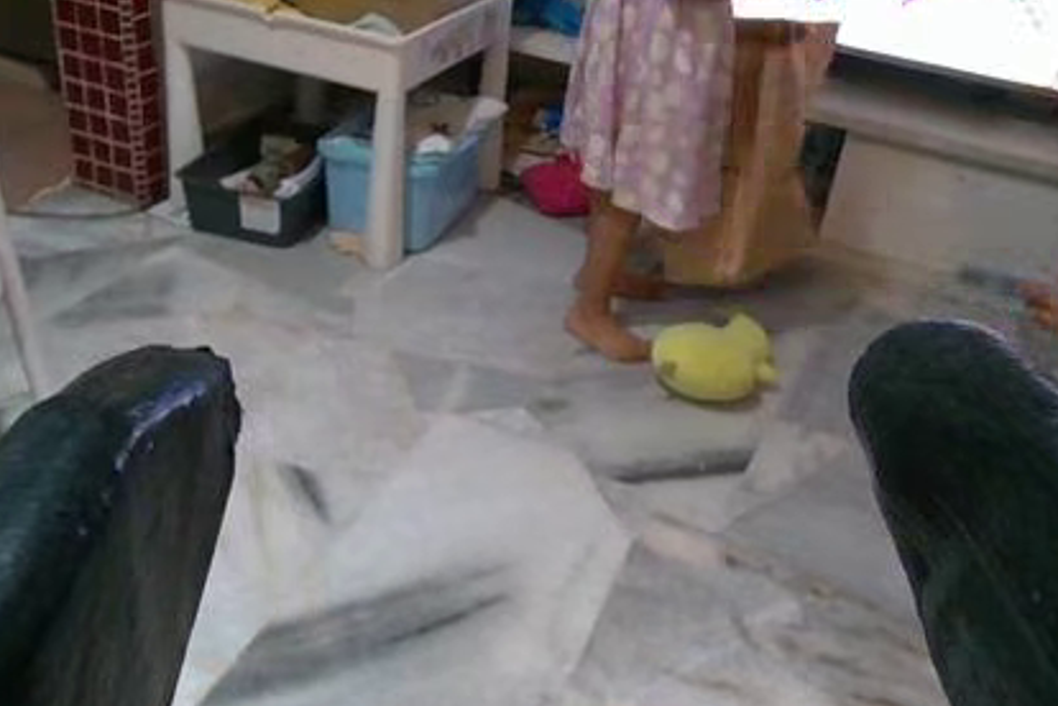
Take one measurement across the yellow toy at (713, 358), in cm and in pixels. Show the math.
Real size ≈ 11.7 cm
Endpoints: (708, 326), (721, 401)
Size in pixels = sqrt((721 - 708)^2 + (401 - 326)^2) = 76 px
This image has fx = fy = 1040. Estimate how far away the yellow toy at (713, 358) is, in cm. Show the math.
Depth = focal length * real size / size in pixels = 1040 * 11.7 / 76 = 160.1 cm
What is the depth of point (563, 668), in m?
1.092
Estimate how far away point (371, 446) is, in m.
1.381
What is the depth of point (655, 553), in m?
1.252
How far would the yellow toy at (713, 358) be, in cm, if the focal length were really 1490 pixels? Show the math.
Depth = focal length * real size / size in pixels = 1490 * 11.7 / 76 = 229.4 cm
